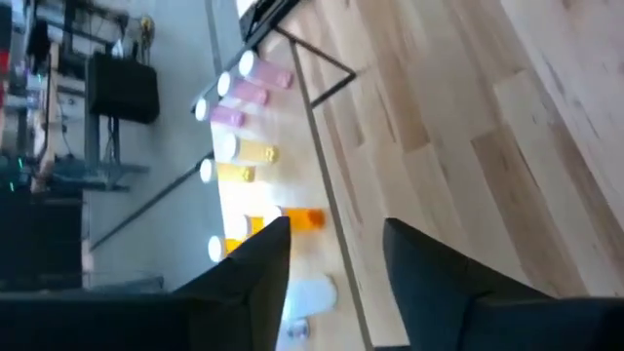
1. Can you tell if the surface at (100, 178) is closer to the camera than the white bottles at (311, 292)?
Nope.
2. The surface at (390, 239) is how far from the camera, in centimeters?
9.7
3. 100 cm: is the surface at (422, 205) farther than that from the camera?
Nope.
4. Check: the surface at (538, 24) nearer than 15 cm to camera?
Nope.
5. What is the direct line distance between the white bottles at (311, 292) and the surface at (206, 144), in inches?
95.1
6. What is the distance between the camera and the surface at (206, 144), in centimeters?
255.2
